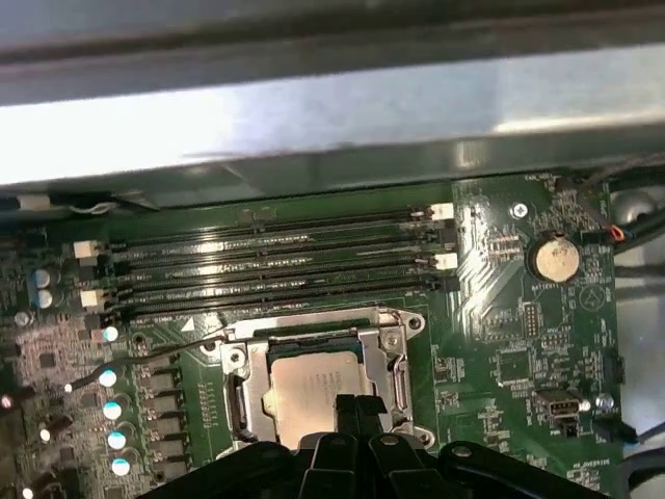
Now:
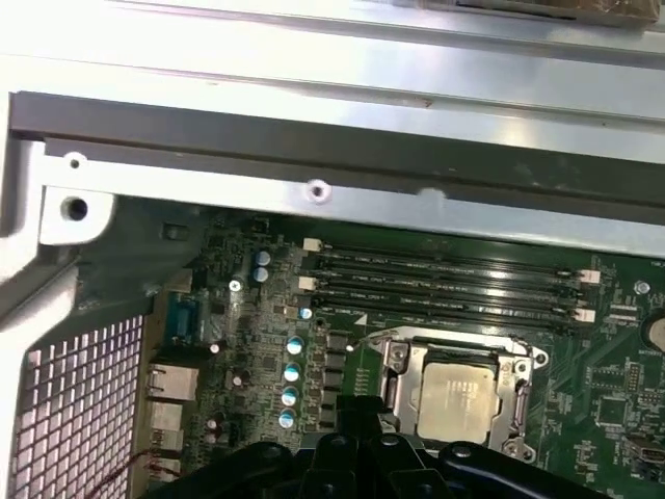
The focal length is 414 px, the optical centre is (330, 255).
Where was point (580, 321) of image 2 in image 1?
[441, 270]
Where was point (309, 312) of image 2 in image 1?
[114, 331]
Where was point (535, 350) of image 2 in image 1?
[406, 315]
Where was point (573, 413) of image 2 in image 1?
[468, 378]
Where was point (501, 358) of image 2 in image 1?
[363, 334]
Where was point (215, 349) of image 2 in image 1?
[7, 403]
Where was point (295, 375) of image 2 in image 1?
[118, 410]
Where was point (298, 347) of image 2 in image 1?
[112, 376]
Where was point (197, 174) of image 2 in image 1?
out of view
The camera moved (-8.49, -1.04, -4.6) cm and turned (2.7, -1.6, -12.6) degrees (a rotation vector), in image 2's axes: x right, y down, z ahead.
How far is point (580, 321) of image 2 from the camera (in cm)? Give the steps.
In image 1: (441, 270)
Lens distortion: small
Corrected for the turn = (441, 270) rotated by (-2.7, 1.6, 12.6) degrees = (446, 315)
Parallax in x = 446 - 580 = -134 px
Pixels from centre = 446 - 330 = 116 px
Depth = (focal length * move right - pixels from centre * move ahead) / parallax = (414 * (-8.49) - 116 * (-4.6)) / (-134) = (-3514.86 - (-533.6)) / (-134) = -2981.26 / (-134) = 22.2 cm
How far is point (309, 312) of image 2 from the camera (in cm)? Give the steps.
In image 1: (114, 331)
Lens distortion: small
Corrected for the turn = (114, 331) rotated by (-2.7, 1.6, 12.6) degrees = (114, 302)
Parallax in x = 114 - 309 = -195 px
Pixels from centre = 114 - 330 = -216 px
Depth = (focal length * move right - pixels from centre * move ahead) / parallax = (414 * (-8.49) - (-216) * (-4.6)) / (-195) = (-3514.86 - 993.6) / (-195) = -4508.46 / (-195) = 23.1 cm
